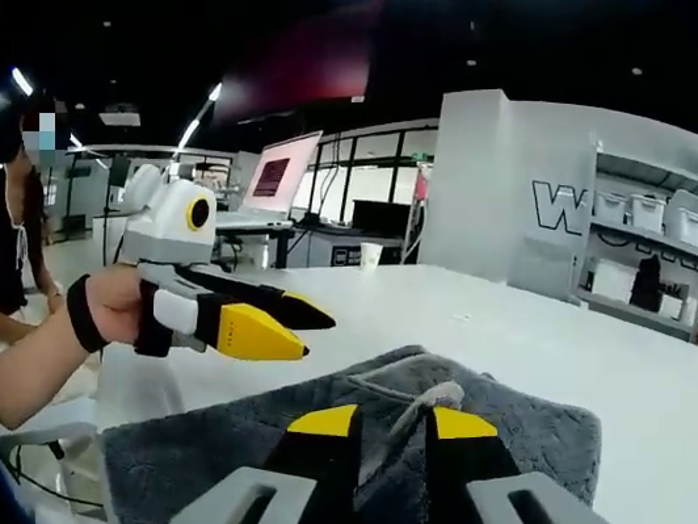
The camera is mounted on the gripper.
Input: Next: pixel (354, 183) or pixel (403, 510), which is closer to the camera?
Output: pixel (403, 510)
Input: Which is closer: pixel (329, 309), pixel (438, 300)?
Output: pixel (329, 309)
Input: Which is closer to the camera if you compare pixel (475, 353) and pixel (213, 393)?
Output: pixel (213, 393)
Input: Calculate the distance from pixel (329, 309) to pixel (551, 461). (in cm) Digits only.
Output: 40.6
